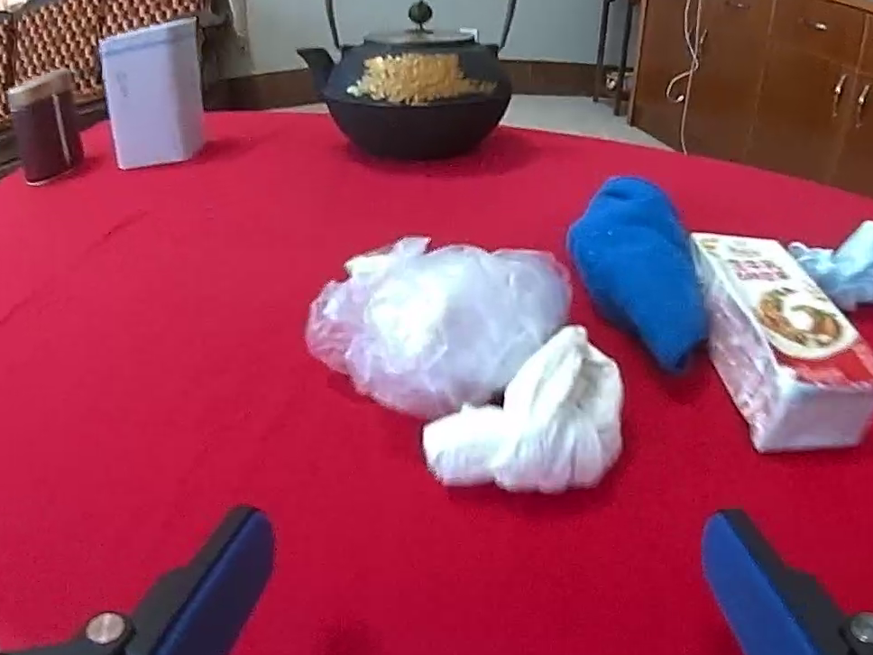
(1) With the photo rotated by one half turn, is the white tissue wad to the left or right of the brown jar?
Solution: left
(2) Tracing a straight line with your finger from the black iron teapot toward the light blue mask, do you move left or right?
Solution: right
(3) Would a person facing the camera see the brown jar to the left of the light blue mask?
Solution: no
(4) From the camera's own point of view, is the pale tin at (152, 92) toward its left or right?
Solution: left
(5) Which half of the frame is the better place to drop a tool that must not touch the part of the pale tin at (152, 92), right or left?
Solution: right
